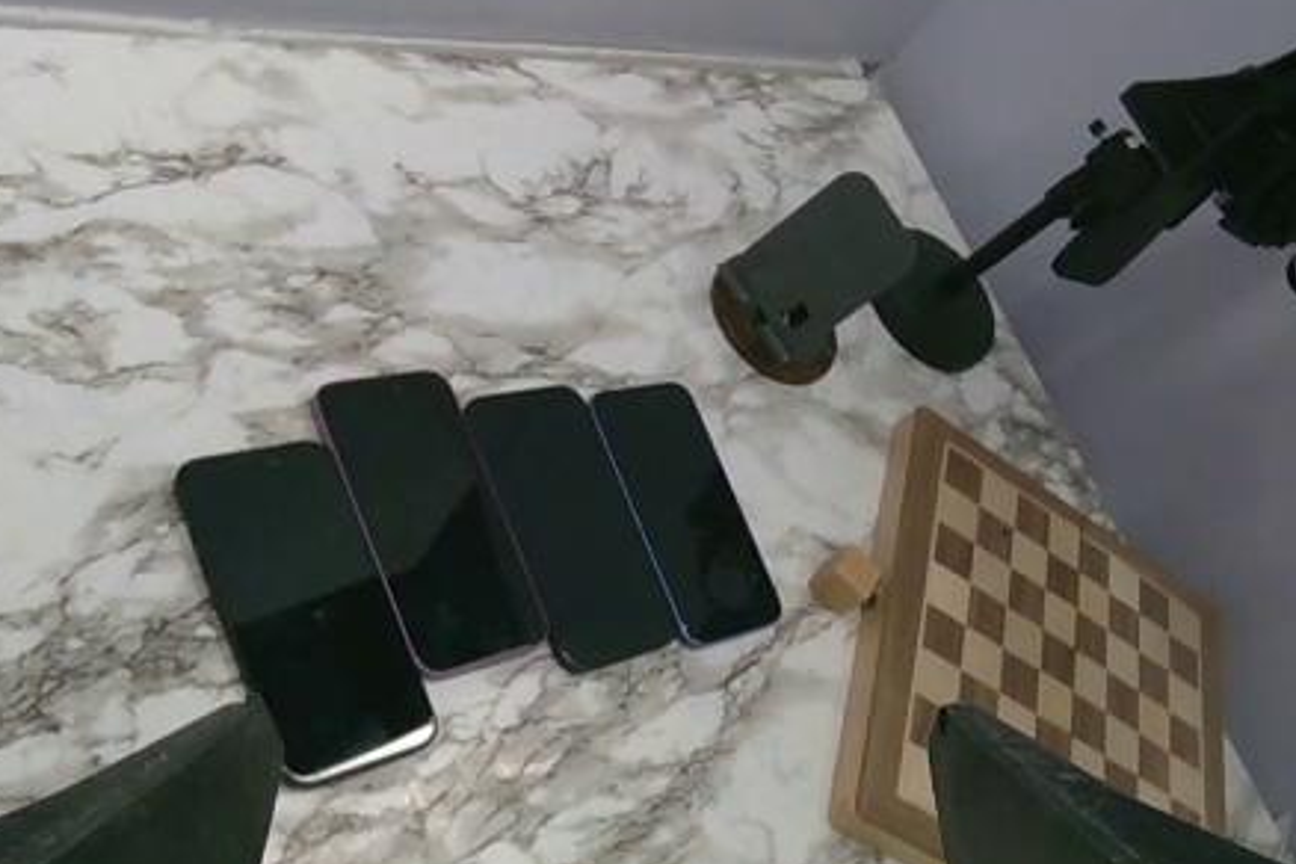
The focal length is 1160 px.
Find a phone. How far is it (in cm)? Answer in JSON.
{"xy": [282, 557], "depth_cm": 48.7}
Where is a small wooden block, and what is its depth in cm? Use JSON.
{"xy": [850, 581], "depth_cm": 64.0}
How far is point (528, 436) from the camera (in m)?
0.580
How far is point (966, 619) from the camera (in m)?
0.677
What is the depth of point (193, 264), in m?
0.529
